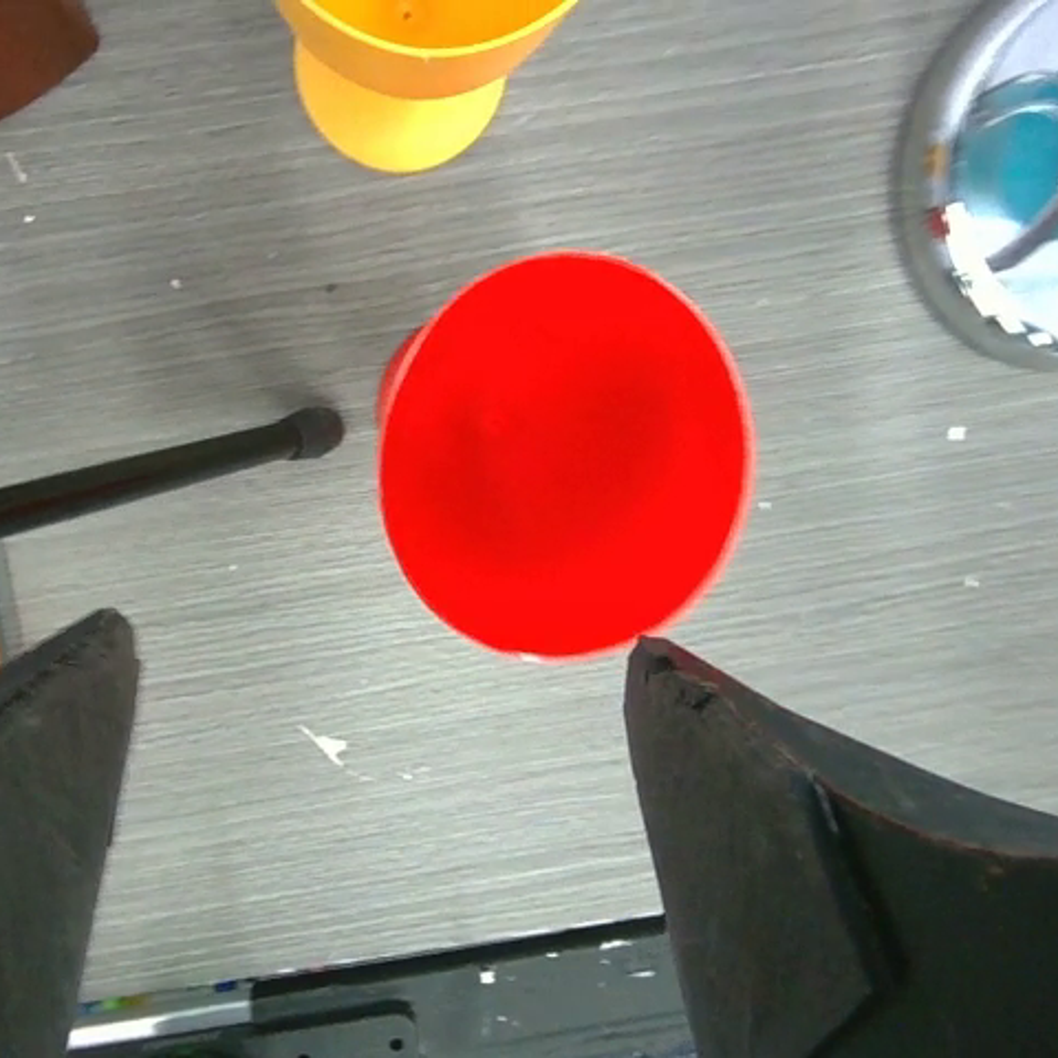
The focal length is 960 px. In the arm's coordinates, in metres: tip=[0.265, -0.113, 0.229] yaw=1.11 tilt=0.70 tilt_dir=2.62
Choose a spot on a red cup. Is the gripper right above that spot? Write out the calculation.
Red cup: pixel (563, 402)
Going straight down, the gripper lands at: (362, 482)
Gap right in the image ≈ 0.056 m
Gap up in the image ≈ 0.034 m
Image right, in the arm's axes = (cos(yaw), sin(yaw)) = (cos(1.11), sin(1.11)) = (0.445, 0.896)
Image up, in the arm's axes = (-sin(yaw), cos(yaw)) = (-0.896, 0.445)
Move = gap right · image right + gap up · image up = 0.056 · (0.445, 0.896) + 0.034 · (-0.896, 0.445) = (-0.006, 0.065) m
Target = tip + move = (0.265, -0.113) + (-0.006, 0.065) = (0.259, -0.048) m
Length of the move = √((-0.006)² + 0.065²) = 0.065 m
Lined up (within 0.02 m)? 0.065 ≥ 0.02, so no
